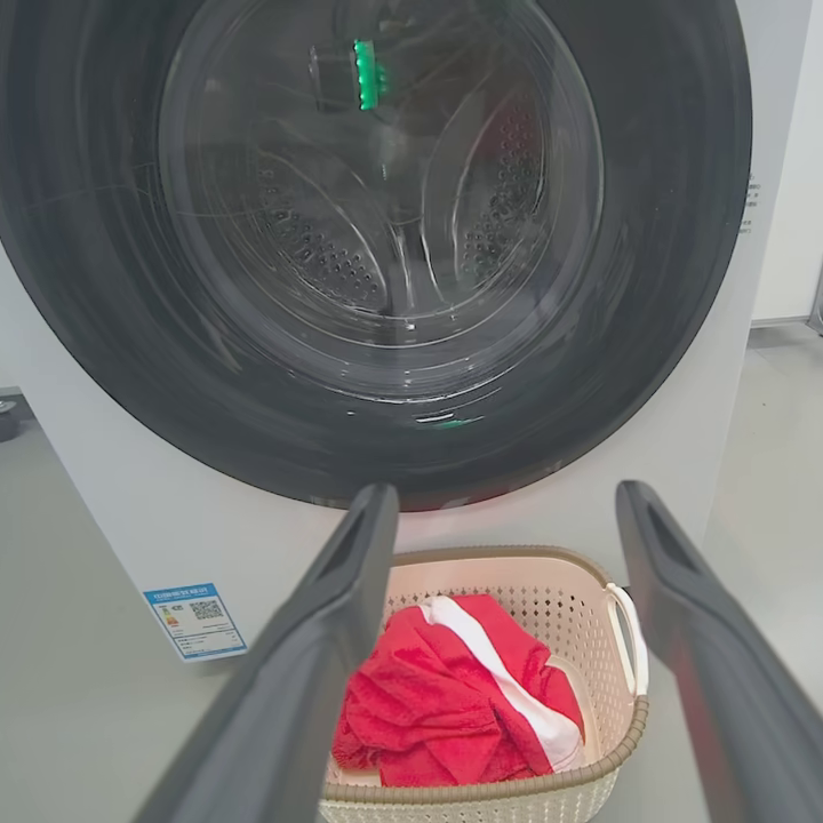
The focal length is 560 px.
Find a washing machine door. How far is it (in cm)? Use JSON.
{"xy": [359, 240], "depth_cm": 44.8}
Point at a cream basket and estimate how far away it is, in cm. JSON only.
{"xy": [565, 593], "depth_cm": 54.7}
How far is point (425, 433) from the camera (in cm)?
44.8
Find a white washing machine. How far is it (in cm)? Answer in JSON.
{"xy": [141, 514], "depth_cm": 48.2}
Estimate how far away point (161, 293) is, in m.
0.384
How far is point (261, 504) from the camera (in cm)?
49.7
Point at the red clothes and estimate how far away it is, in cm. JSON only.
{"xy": [439, 710], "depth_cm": 43.2}
